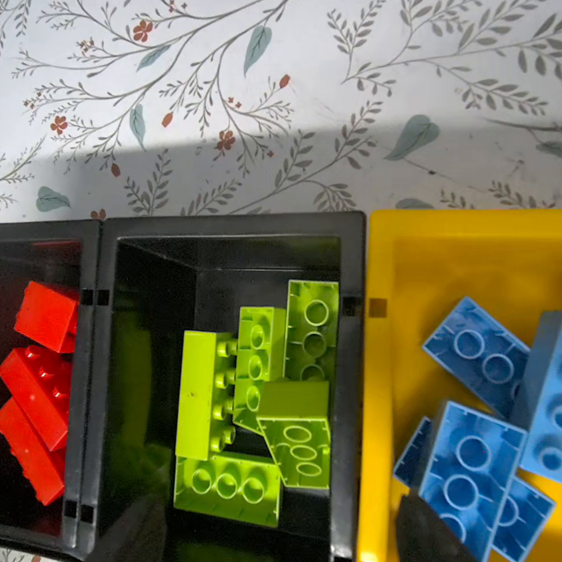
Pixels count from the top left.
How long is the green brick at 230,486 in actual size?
2.6 inches

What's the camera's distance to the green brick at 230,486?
8.7 inches

